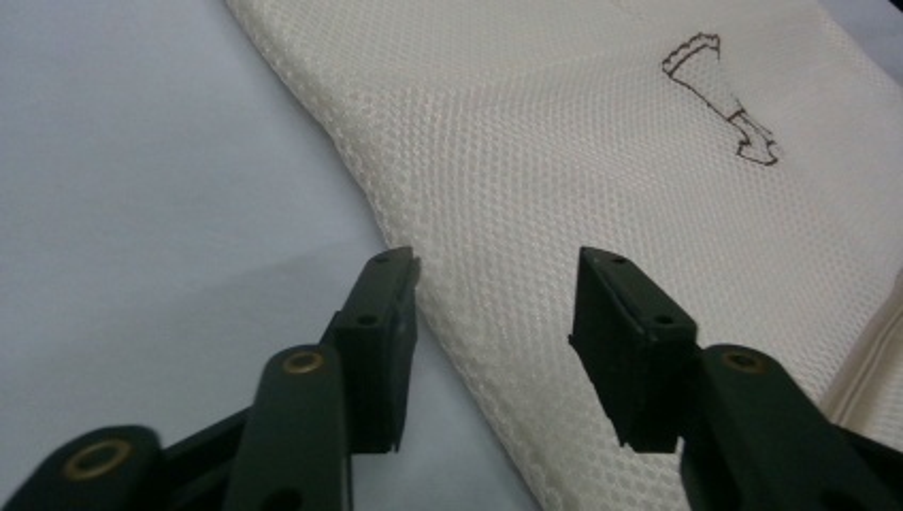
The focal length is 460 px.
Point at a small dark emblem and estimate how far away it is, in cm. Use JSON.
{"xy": [720, 96], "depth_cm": 23.1}
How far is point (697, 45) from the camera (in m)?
0.241
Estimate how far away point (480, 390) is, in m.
0.111
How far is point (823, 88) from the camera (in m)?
0.275
